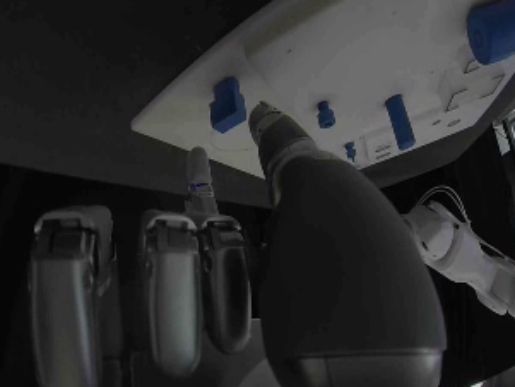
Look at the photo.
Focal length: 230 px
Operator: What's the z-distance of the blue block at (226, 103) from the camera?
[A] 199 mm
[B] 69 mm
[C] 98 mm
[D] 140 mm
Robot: D
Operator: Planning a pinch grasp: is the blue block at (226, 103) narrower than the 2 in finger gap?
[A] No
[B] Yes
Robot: B
